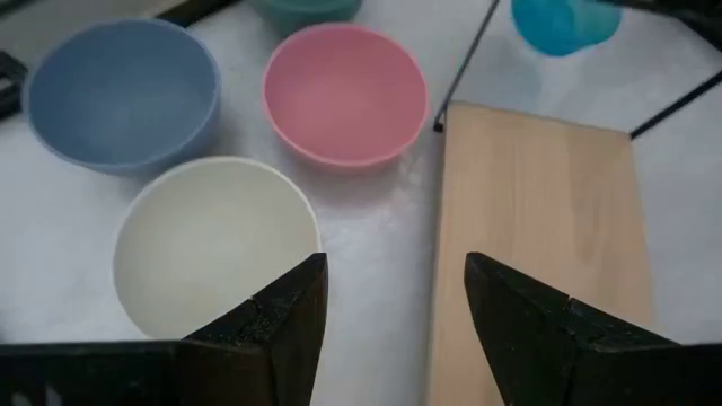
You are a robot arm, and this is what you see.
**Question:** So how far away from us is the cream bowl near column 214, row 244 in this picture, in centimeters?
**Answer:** About 34.3 cm

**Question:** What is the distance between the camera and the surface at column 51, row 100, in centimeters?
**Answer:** About 32.4 cm

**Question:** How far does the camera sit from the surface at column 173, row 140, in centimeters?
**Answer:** About 36.5 cm

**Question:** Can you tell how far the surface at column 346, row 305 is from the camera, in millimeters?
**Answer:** About 339 mm

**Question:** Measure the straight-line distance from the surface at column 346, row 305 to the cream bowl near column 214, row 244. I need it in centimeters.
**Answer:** About 13.6 cm

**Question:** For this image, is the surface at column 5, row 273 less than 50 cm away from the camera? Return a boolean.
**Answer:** True

